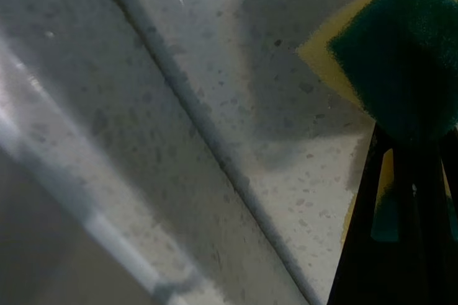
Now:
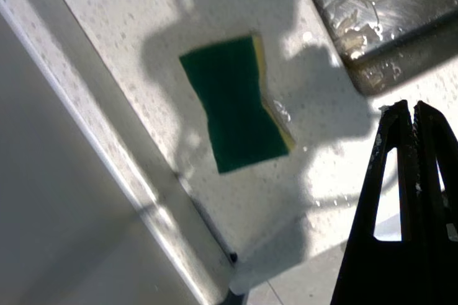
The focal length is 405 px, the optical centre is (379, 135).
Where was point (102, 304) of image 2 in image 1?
out of view
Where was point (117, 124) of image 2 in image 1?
[149, 157]
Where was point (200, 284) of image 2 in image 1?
out of view
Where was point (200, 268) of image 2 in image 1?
out of view
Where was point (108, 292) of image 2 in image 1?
out of view
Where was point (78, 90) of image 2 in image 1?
[44, 92]
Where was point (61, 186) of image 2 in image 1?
out of view
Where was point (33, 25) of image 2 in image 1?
out of view
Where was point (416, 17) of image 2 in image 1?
out of view
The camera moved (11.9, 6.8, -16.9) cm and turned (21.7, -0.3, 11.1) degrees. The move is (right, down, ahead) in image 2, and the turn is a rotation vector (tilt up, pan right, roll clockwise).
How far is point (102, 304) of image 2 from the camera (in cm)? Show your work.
In image 1: out of view, so can't triangulate
Depth by eye ≈ 20.5 cm
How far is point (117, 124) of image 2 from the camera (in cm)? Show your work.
In image 1: (149, 157)
Lens distortion: small
With the camera's turn undone = (149, 157) rotated by (-21.7, 0.3, -11.1) degrees = (149, 373)
Shift in y = 373 - 124 = 249 px
Pixels from centre = 373 - 135 = 238 px
Depth = (focal length * move down - pixels from centre * move ahead) / shift = (405 * 6.8 - 238 * (-16.9)) / 249 = (2754 - (-4022.2)) / 249 = 6776.2 / 249 = 27.2 cm
